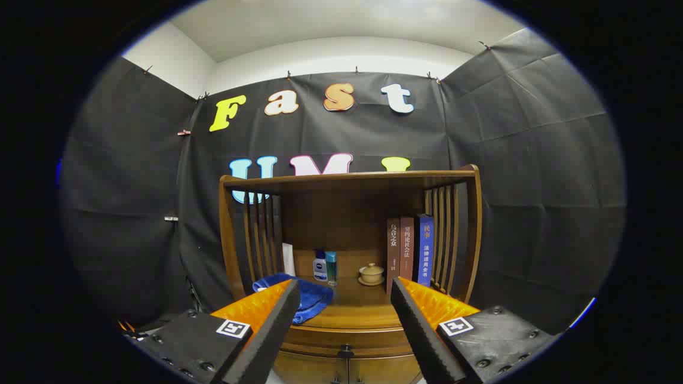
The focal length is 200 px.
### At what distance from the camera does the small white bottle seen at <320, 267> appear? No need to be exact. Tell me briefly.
Maybe 638 mm.

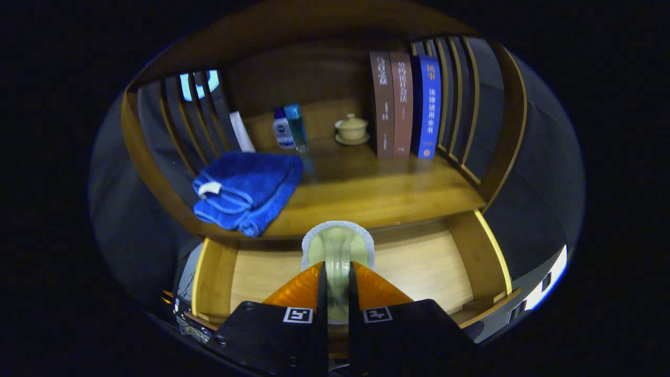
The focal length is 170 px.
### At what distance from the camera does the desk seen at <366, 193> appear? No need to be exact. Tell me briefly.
Maybe 277 mm.

